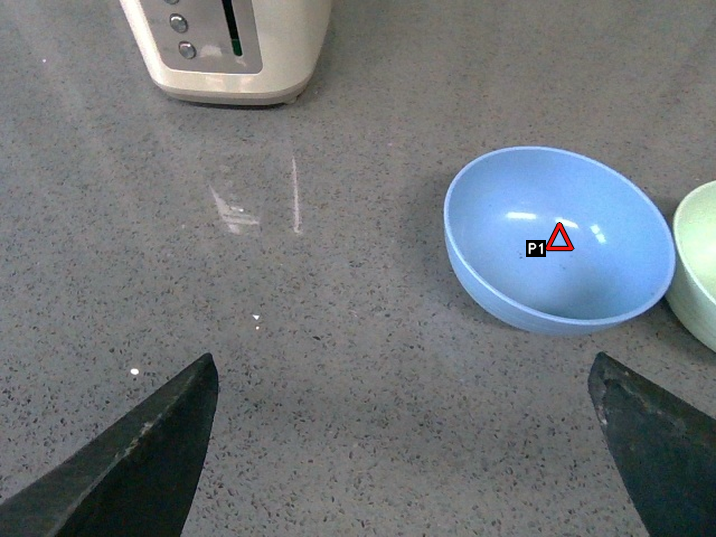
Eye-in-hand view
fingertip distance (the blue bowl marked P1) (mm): 253
